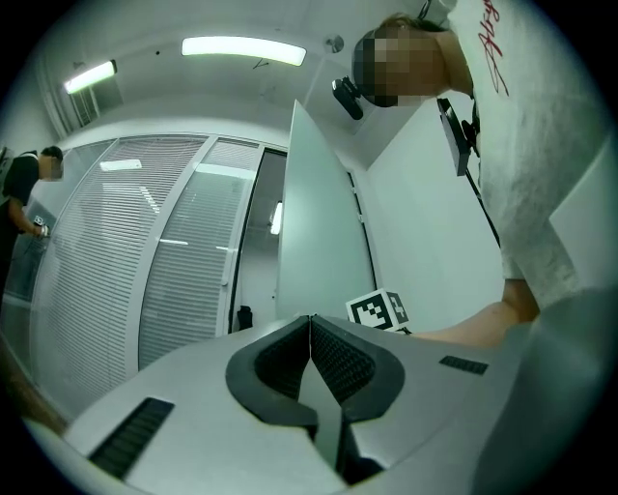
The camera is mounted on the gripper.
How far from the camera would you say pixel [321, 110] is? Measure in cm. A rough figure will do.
approx. 176 cm
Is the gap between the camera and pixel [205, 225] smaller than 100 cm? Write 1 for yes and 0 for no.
1
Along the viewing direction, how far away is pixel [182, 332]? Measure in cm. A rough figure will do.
approx. 46 cm
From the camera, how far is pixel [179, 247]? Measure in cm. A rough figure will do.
approx. 59 cm
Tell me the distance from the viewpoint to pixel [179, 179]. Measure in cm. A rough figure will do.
approx. 71 cm
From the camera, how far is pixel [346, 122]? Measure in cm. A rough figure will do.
approx. 192 cm
